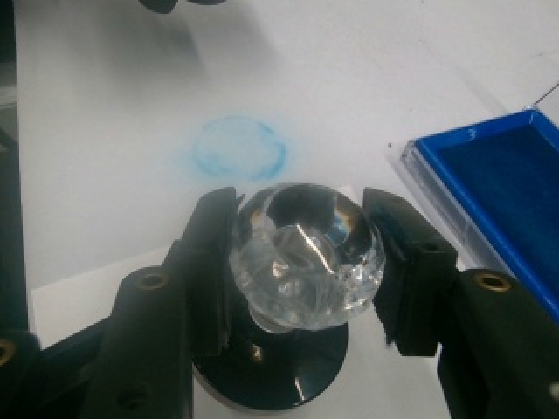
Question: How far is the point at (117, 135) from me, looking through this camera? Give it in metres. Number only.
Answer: 0.196

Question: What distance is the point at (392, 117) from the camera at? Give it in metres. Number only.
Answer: 0.226

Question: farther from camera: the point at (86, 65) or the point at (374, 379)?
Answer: point at (86, 65)

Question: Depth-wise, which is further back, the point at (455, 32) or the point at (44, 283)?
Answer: point at (455, 32)

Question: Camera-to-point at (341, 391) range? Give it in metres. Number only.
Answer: 0.141

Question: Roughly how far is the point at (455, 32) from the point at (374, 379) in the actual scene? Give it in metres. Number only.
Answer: 0.260

